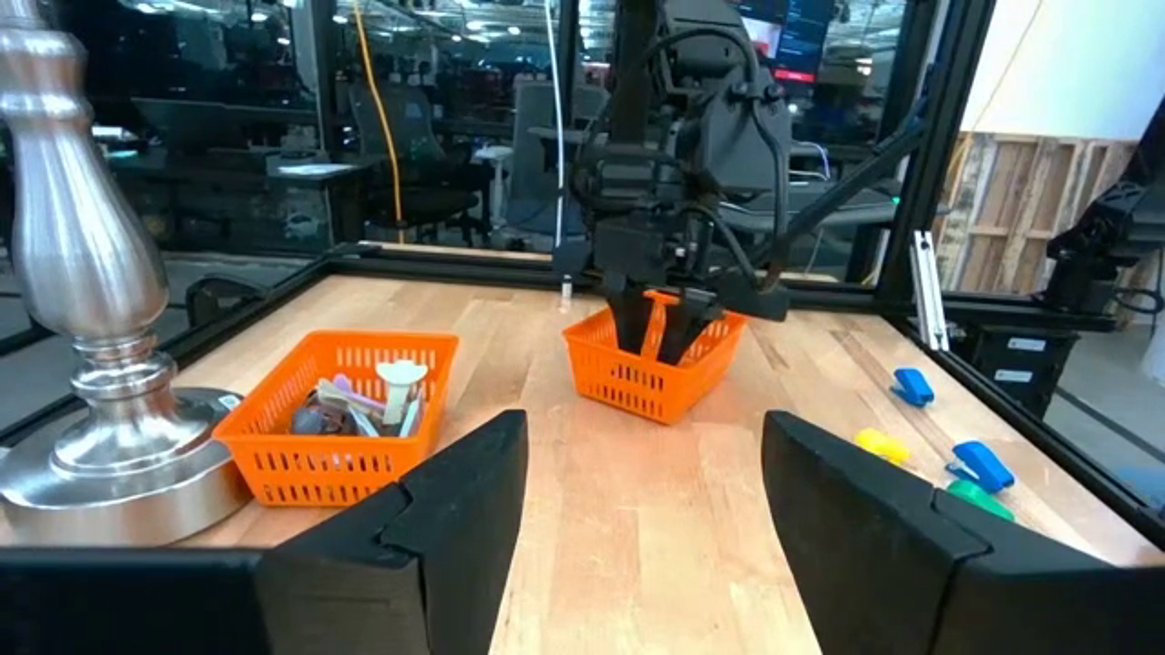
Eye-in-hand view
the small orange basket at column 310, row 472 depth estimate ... 33.3 centimeters.
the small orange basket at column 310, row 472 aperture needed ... 11.9 centimeters.
